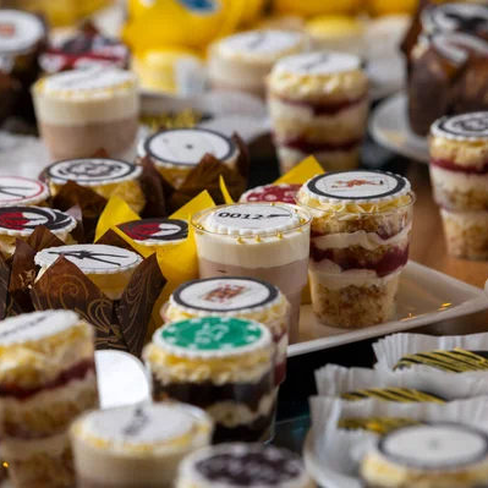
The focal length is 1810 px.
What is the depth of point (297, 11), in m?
1.61
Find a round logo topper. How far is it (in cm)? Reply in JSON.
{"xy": [225, 295], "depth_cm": 88.7}
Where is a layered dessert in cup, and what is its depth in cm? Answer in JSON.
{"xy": [357, 244], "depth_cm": 96.6}
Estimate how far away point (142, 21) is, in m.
1.51
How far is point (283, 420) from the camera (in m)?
0.90
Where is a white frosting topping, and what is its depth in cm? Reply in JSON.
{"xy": [92, 258], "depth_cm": 96.0}
